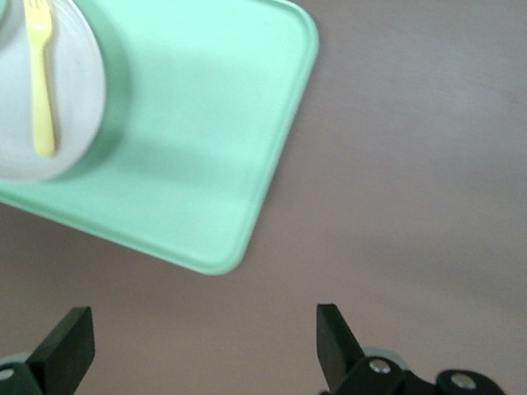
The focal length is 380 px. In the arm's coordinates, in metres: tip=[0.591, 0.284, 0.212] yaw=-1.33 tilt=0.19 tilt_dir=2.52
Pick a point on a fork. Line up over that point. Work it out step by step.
Fork: at (38, 25)
Spot straight below the gripper: (248, 184)
Error right in the image ≈ -0.187 m
Error up in the image ≈ 0.148 m
Image right, in the arm's axes = (cos(yaw), sin(yaw)) = (cos(-1.33), sin(-1.33)) = (0.238, -0.971)
Image up, in the arm's axes = (-sin(yaw), cos(yaw)) = (0.971, 0.238)
Move = error right × image right + error up × image up = -0.187 × (0.238, -0.971) + 0.148 × (0.971, 0.238) = (0.099, 0.217) m
New position = tip + move = (0.591, 0.284) + (0.099, 0.217) = (0.690, 0.501) m
Length of the move = √(0.099² + 0.217²) = 0.239 m
Lined up before moving (within 0.02 m)? 0.239 ≥ 0.02, so no
